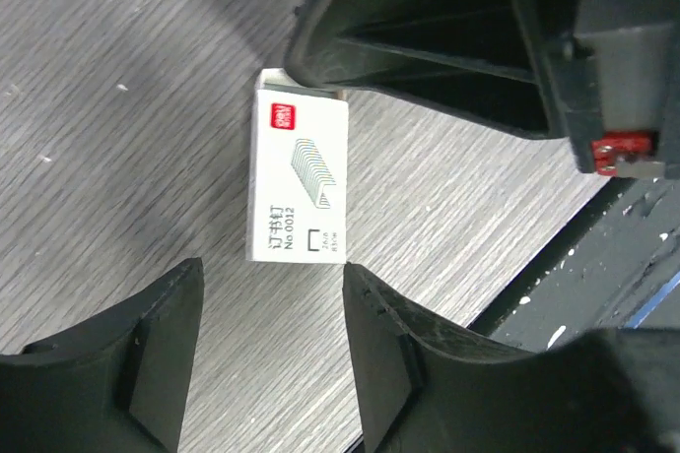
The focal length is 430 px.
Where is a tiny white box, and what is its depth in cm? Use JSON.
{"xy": [301, 115], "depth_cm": 14.0}
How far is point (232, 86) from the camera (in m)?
0.148
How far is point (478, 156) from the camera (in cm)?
17.6
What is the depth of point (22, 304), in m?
0.148
